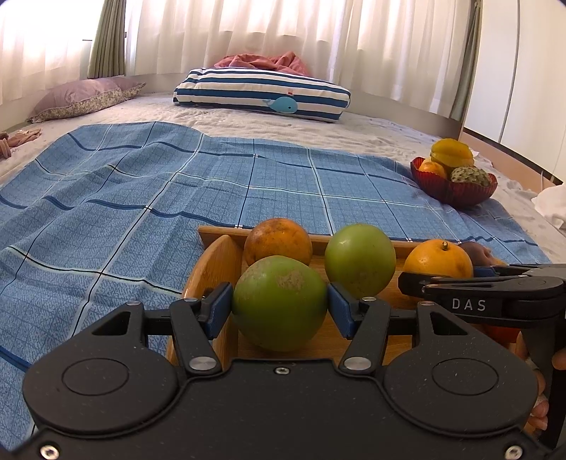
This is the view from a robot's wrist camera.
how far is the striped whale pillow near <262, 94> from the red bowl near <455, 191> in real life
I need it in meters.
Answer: 0.771 m.
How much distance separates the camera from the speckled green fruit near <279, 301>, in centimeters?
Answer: 12.5 cm.
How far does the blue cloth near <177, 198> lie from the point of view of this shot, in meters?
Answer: 0.307 m.
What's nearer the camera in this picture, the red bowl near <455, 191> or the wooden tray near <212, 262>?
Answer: The wooden tray.
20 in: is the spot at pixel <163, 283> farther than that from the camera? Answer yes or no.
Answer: No.
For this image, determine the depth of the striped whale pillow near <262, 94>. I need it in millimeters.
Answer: 925 mm.
